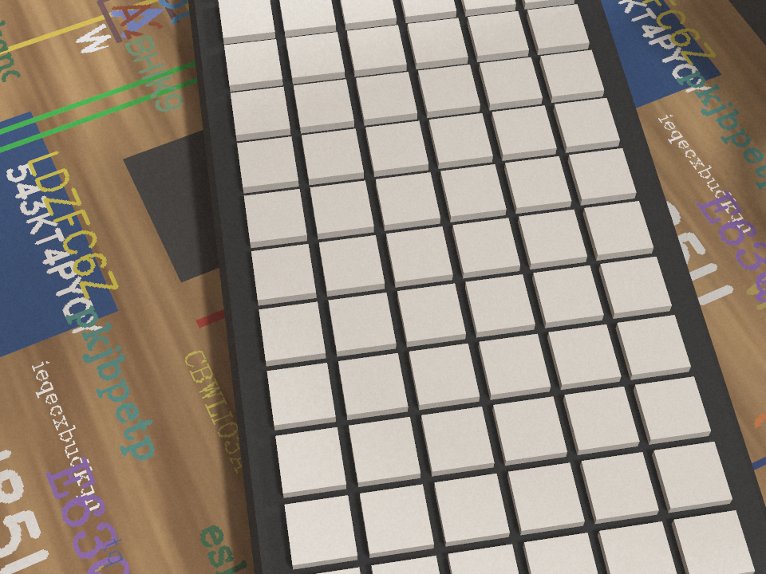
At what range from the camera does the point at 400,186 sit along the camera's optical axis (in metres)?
0.390

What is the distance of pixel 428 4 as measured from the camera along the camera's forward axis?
1.400 ft

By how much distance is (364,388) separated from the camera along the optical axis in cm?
35.7

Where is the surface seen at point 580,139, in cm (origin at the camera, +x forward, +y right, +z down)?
(40.0, 5.8, -4.3)

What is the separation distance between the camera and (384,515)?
1.110 feet

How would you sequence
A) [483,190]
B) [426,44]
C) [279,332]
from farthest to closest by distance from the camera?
[426,44] > [483,190] > [279,332]

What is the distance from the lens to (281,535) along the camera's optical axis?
1.111 ft

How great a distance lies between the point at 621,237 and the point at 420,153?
0.207 feet

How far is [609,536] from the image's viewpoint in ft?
1.102

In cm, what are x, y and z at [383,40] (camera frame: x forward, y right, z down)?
(41.9, 0.0, -7.6)

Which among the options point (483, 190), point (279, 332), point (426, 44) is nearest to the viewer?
point (279, 332)

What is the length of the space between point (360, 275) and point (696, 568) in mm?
118

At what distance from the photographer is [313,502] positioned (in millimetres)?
340

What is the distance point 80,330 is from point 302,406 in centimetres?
7.4

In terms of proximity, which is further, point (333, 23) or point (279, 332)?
point (333, 23)

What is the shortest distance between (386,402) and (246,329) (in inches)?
1.76

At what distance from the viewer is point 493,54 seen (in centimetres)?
41.7

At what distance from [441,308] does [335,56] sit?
0.308ft

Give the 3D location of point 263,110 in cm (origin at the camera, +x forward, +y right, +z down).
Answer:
(40.4, -3.5, -5.2)

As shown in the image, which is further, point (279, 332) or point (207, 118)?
point (207, 118)

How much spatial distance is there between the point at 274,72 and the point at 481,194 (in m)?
0.076

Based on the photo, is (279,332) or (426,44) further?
(426,44)

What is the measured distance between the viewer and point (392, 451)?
347 millimetres
